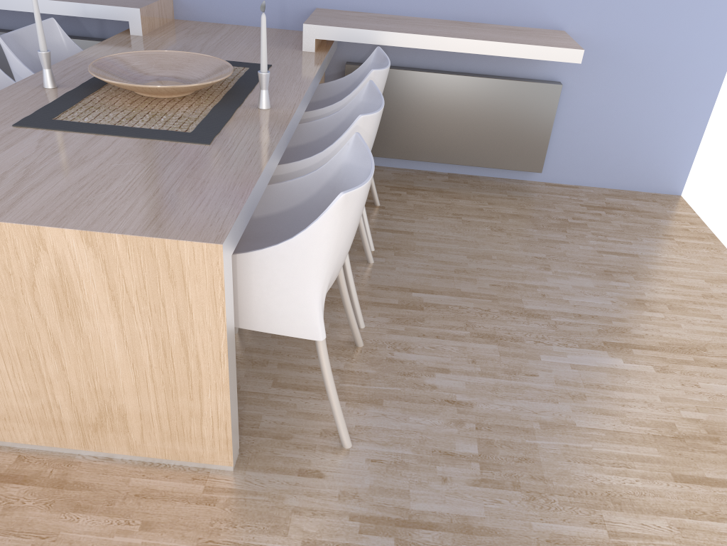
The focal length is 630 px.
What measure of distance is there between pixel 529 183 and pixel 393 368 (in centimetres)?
194

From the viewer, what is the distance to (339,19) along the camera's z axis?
306cm

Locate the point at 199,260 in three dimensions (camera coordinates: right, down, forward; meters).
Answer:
(-0.36, -0.03, 1.39)

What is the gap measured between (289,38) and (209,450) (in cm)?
222

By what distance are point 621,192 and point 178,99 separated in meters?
2.60

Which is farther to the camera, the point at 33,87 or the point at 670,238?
the point at 670,238

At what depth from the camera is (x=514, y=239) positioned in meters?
3.05

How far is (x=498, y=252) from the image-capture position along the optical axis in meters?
2.93

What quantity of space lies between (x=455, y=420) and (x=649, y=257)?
158 cm

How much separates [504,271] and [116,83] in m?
1.72

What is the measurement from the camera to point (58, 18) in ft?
11.2

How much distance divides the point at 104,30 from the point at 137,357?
2.58 m

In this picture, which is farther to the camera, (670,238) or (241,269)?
(670,238)

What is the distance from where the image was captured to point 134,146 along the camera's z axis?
1804mm

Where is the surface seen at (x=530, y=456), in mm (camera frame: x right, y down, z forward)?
(497, 544, 1872)

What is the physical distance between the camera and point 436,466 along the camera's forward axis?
5.94 ft

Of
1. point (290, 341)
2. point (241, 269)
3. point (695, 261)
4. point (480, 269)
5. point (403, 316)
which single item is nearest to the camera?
point (241, 269)

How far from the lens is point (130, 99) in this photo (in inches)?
85.2

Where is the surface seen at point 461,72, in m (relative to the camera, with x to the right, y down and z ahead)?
(0.53, -1.09, 3.42)

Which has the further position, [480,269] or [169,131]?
[480,269]

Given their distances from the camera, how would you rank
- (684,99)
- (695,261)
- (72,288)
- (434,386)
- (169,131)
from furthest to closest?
(684,99) > (695,261) > (434,386) > (169,131) > (72,288)

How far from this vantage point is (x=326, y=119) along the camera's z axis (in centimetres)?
243

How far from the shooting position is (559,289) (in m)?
2.69
